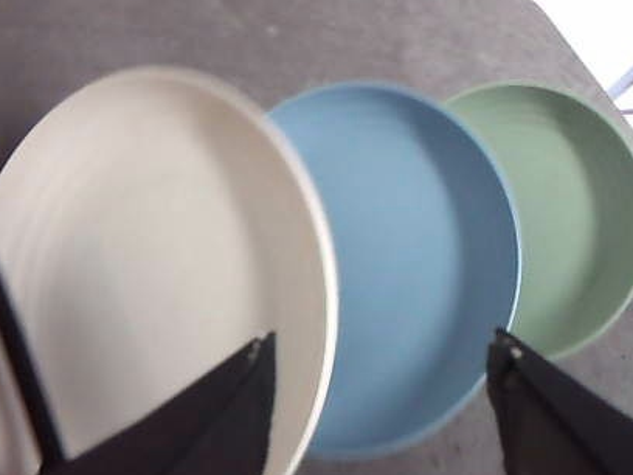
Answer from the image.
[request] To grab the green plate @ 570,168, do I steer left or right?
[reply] right
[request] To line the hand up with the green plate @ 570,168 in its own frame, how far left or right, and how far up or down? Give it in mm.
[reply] right 133; down 75
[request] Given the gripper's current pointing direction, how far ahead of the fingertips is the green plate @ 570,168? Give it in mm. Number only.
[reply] 367
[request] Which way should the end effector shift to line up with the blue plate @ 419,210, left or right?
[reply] right
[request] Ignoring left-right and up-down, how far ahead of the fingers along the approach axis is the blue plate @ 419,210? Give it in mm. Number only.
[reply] 256
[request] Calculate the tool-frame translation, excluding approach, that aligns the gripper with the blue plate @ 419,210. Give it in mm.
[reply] right 20; down 66
